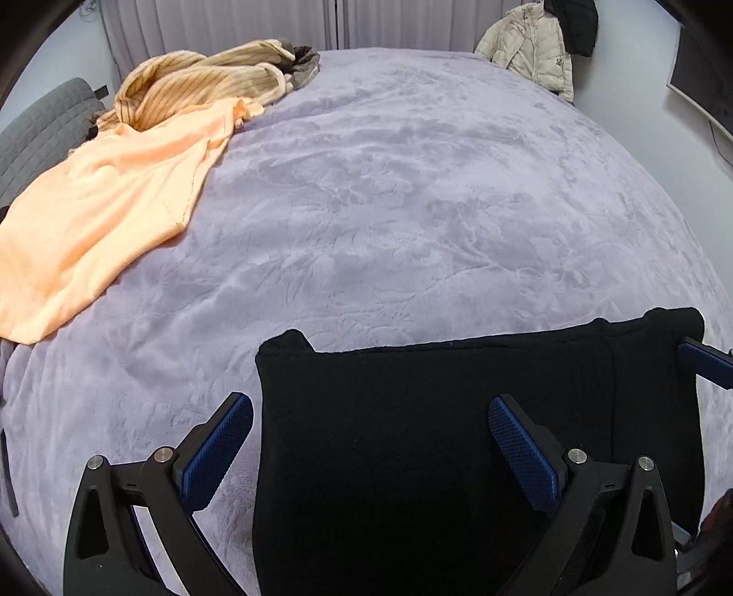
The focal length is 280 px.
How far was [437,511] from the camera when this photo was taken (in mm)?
86

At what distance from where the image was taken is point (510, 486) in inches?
3.48

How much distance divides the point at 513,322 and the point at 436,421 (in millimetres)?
112

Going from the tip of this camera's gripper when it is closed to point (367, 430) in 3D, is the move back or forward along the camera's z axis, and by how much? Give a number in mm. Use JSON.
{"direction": "back", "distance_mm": 26}

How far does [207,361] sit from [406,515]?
16.4 cm

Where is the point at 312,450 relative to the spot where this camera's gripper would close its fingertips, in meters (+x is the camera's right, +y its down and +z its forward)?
(-0.022, 0.020, -0.030)

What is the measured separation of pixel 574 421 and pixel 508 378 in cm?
4.2

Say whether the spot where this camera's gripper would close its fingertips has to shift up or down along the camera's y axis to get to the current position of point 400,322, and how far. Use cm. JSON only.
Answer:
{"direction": "up", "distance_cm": 2.8}

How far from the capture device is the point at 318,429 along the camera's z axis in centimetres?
10.6

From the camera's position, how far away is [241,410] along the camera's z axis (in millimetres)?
97

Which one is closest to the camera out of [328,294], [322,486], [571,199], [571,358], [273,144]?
[322,486]

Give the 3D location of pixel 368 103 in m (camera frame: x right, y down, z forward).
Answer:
(0.000, -0.356, 0.389)

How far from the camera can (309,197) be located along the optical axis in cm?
24.8

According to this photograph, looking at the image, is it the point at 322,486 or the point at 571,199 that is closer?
the point at 322,486

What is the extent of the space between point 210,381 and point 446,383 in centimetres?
15.4

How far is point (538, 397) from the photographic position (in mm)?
108

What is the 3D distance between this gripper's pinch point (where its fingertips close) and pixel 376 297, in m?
0.080

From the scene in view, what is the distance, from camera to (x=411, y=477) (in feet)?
0.307

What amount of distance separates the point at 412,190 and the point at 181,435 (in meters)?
0.279

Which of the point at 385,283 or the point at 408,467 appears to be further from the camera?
the point at 385,283

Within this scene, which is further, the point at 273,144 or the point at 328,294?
the point at 273,144

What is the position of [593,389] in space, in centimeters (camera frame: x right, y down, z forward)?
(11.4, 3.9, 10.5)

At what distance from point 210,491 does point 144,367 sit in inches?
6.79

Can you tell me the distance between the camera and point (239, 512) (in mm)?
125

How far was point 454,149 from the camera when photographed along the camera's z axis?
286mm

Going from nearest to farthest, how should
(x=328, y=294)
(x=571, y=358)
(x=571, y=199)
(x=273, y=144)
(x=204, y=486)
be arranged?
(x=204, y=486) < (x=571, y=358) < (x=328, y=294) < (x=571, y=199) < (x=273, y=144)

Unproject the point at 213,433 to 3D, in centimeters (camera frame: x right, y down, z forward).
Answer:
(-5.1, 4.0, 7.7)
